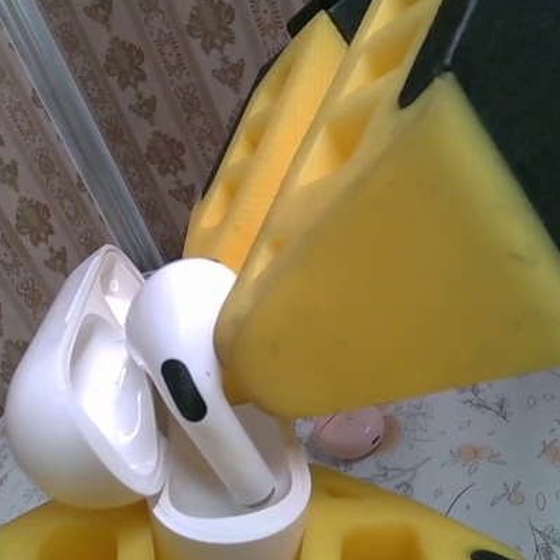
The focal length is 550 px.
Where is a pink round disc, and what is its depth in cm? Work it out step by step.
Position in the image: (347, 432)
Edge pixels: (313, 442), (384, 430)
Size in the image = sqrt((384 - 313)^2 + (442 - 430)^2) = 72 px
True size ≈ 5.0 cm
Distance from the camera = focal length * true size / size in the image = 550 * 5.0 / 72 = 38.2 cm
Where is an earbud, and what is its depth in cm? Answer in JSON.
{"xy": [190, 371], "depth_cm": 6.4}
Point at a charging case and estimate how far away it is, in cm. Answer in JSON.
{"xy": [219, 539], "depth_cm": 6.1}
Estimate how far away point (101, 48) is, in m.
0.753
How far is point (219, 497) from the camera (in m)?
0.068
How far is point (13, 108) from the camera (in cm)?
74.9
